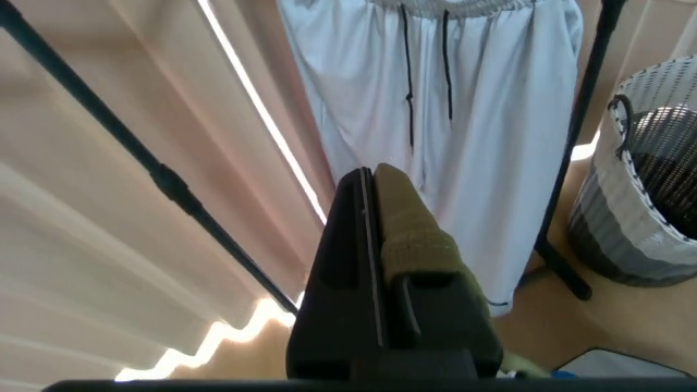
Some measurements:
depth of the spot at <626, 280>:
0.937 m
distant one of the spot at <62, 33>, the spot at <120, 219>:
the spot at <120, 219>
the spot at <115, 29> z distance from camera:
0.453 m
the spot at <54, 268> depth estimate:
0.694 m
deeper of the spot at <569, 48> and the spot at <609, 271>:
the spot at <609, 271>
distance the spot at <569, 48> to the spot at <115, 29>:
0.522 m
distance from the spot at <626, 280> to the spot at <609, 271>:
0.044 m
